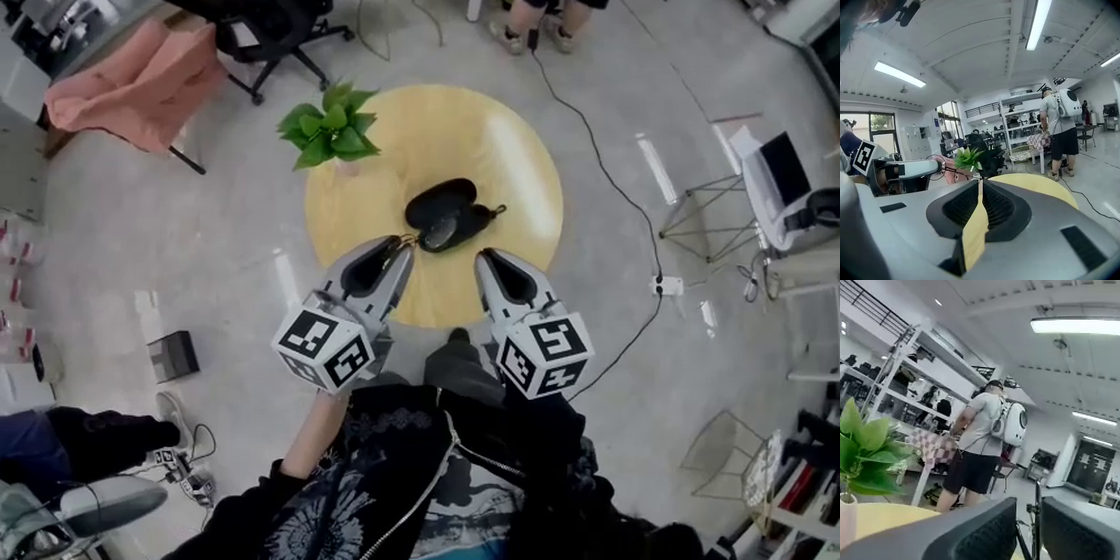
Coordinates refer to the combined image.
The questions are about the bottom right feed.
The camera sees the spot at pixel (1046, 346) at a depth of 272.6 centimetres.
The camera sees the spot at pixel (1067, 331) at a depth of 164.8 centimetres.
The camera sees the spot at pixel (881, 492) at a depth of 22.5 centimetres.
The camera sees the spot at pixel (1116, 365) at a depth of 208.0 centimetres.
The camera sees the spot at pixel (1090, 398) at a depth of 355.1 centimetres.
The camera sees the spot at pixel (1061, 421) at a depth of 517.5 centimetres.
